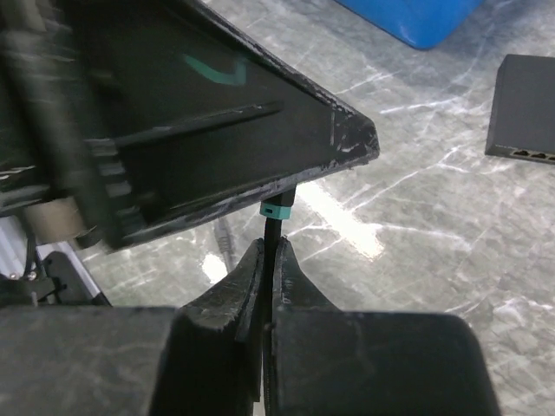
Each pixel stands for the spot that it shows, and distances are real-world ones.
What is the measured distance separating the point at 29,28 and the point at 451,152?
1.167 feet

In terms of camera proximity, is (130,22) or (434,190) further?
(434,190)

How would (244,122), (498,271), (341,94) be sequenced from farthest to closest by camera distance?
(341,94) > (498,271) > (244,122)

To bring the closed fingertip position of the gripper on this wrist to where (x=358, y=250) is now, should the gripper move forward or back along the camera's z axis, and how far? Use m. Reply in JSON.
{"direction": "forward", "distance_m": 0.191}

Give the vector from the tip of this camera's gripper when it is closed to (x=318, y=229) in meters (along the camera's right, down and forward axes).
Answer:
(0.041, 0.005, 0.205)

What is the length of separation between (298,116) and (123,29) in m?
0.051

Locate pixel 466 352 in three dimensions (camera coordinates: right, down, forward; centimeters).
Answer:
(1.7, 1.4, 3.1)

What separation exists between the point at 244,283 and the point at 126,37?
2.75 inches

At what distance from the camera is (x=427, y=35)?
0.354 meters

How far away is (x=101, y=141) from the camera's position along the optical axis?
76 mm

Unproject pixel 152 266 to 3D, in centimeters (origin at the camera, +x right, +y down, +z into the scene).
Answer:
(-14.9, 6.8, 38.4)

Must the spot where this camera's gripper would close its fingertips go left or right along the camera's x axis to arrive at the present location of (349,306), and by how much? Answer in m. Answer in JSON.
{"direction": "right", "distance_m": 0.069}

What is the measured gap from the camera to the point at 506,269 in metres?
0.307

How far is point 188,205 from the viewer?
0.289 ft

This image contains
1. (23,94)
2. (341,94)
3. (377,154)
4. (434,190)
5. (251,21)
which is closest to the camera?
(23,94)

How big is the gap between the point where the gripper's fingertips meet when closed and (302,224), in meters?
0.211

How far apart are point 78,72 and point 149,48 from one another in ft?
0.063

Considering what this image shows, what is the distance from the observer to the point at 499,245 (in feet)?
1.028

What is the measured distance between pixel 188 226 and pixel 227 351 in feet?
0.146

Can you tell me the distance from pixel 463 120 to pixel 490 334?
0.209 metres

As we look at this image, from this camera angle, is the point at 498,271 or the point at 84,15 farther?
the point at 498,271

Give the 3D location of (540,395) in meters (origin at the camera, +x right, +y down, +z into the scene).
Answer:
(0.211, 0.155, 0.278)

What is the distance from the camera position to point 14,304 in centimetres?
27.6

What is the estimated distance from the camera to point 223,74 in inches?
3.65

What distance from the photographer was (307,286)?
0.093 meters

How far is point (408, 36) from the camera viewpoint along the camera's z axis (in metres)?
0.372

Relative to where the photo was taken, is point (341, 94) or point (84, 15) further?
point (341, 94)
